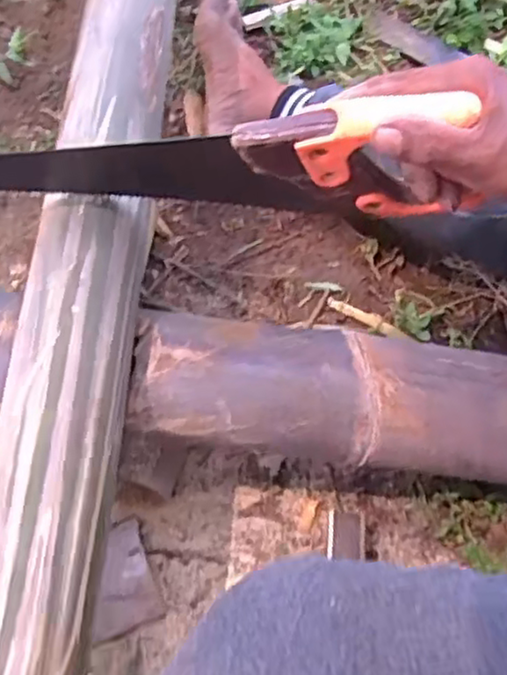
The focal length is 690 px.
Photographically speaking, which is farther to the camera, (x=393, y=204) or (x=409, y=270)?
(x=409, y=270)

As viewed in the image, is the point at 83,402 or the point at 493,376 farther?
the point at 493,376

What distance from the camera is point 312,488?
0.625m

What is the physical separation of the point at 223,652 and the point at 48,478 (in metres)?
0.224

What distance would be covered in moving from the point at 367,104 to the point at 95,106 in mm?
226

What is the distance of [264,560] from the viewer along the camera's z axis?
606 mm

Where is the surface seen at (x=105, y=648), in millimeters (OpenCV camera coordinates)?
(-115, 235, 574)

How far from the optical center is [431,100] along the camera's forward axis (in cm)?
37.5

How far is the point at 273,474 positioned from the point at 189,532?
86mm

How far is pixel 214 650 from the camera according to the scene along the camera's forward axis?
0.753ft

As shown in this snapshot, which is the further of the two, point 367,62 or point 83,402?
point 367,62

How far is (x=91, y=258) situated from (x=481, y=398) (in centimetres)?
29.9

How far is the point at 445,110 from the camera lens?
0.373 metres

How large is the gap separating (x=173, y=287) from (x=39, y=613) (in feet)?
1.203

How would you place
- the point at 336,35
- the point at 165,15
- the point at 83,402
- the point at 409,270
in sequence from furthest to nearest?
the point at 336,35
the point at 409,270
the point at 165,15
the point at 83,402

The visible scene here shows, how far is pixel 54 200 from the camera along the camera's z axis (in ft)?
1.582

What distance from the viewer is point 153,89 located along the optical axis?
52.5cm

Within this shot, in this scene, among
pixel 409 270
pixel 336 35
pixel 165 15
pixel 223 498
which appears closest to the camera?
pixel 165 15

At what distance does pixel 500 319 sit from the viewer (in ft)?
2.258

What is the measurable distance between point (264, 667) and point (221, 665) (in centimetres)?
1.6

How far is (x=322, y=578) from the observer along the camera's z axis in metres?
0.239

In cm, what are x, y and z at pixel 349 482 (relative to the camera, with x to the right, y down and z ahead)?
(8.3, 12.1, 62.5)

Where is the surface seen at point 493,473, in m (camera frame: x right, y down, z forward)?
(0.177, 0.097, 0.535)
